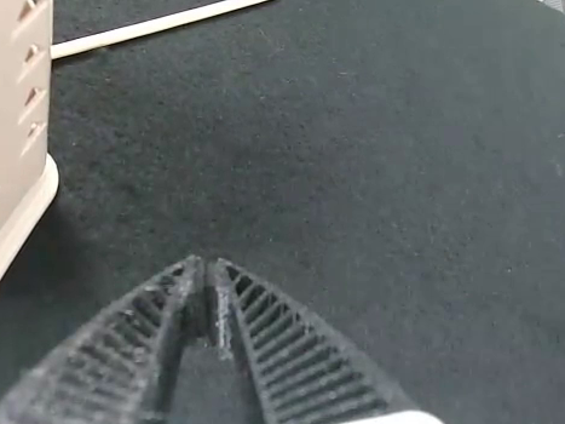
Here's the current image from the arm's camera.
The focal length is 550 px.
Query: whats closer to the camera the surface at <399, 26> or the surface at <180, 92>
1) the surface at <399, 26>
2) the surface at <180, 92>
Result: 2
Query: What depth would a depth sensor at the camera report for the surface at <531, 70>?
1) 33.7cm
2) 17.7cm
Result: 1
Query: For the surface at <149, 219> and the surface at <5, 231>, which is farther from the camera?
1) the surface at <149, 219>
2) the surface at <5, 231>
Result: 1
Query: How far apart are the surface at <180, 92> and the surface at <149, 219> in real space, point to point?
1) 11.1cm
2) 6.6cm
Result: 2
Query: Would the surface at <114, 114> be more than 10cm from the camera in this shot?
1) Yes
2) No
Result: 1
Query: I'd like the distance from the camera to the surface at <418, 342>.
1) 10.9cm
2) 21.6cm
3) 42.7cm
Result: 2
